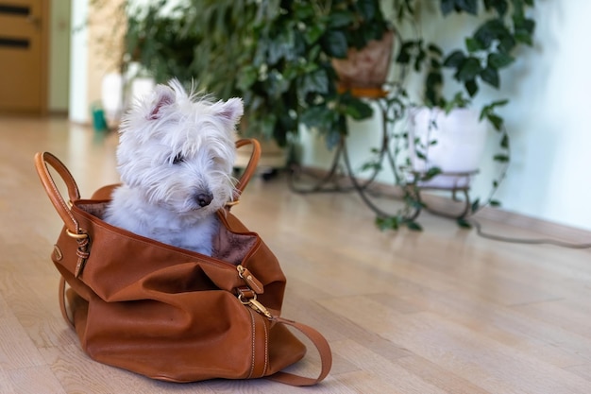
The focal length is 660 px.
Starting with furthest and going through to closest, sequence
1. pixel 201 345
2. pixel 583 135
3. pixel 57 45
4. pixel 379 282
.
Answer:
pixel 57 45 → pixel 583 135 → pixel 379 282 → pixel 201 345

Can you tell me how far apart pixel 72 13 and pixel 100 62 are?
4.42ft

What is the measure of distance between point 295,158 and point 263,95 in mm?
1291

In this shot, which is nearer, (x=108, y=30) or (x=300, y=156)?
(x=300, y=156)

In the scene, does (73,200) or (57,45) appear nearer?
(73,200)

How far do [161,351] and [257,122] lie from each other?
2.15 meters

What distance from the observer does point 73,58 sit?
7.69 meters

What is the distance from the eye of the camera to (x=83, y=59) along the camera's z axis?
728 centimetres

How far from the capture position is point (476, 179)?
128 inches

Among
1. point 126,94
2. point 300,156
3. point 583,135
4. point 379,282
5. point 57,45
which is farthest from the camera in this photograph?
point 57,45

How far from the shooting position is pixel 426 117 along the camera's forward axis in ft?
9.05

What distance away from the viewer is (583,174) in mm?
2781

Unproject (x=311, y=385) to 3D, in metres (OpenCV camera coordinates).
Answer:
(0.03, 0.35, 1.22)

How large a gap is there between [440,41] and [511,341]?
7.11 feet

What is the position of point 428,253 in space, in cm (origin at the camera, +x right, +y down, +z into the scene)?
(49, 21, 243)

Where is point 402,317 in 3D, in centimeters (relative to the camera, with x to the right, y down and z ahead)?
(27, 31, 169)

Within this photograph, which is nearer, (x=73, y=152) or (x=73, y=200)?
(x=73, y=200)

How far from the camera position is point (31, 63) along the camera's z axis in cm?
848

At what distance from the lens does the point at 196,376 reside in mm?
1178

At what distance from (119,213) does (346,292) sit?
729mm

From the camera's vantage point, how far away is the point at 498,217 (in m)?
3.15

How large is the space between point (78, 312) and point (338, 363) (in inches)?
22.7

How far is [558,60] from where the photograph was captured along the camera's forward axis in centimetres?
287
